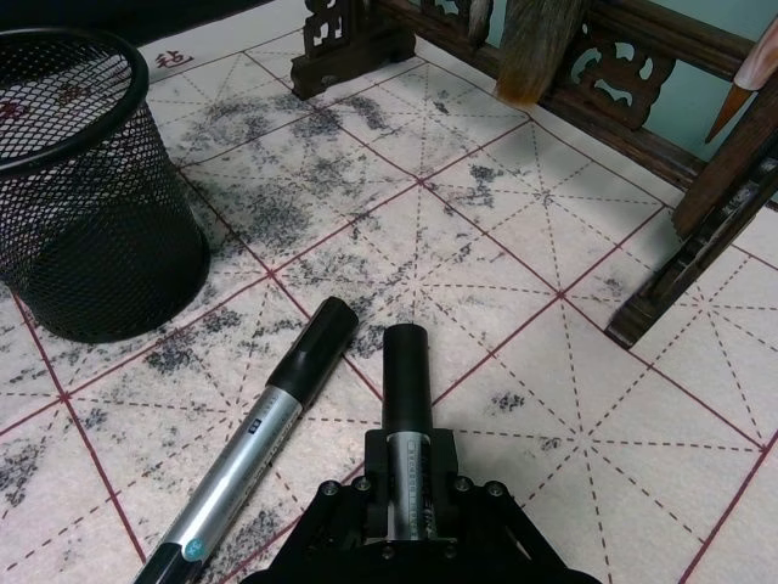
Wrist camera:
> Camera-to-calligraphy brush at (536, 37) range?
0.195 metres
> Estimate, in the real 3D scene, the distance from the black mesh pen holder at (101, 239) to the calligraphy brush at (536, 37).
0.187 metres
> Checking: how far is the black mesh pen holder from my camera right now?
0.172 metres
